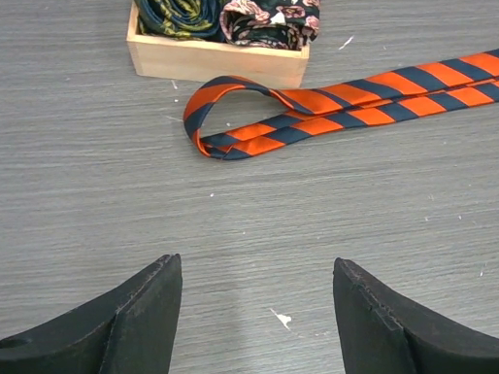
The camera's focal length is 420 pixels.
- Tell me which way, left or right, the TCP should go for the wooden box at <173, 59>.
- left
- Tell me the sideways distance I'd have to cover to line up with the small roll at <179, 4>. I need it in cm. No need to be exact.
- left: 7 centimeters
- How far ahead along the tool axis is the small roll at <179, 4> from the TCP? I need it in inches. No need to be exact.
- 11 inches
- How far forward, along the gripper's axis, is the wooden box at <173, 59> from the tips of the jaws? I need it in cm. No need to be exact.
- 27 centimeters
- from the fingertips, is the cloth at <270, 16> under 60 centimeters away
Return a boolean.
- true
